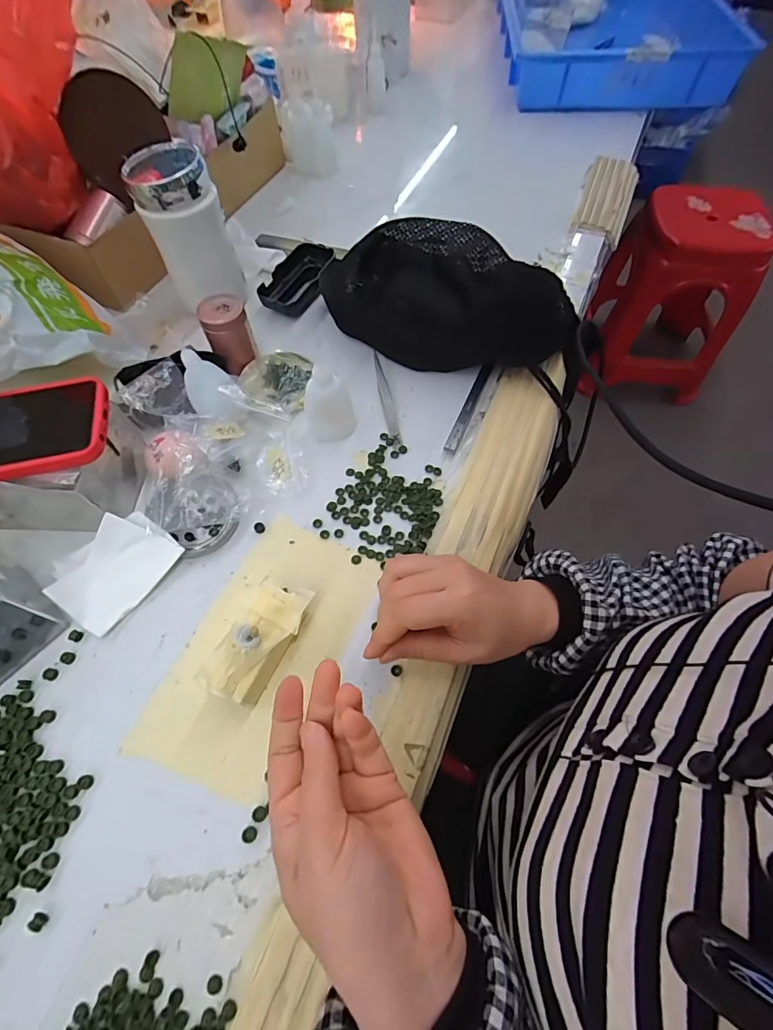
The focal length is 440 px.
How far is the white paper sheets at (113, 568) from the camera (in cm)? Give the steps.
Edges: (155, 524), (67, 615)
Physical span ≈ 10.1 cm
Span in the image = √((155 − 67)² + (615 − 524)²) = 127 px
Distance from the camera = focal length × physical span ÷ span in the image = 440 × 10.1 ÷ 127 = 35.0 cm
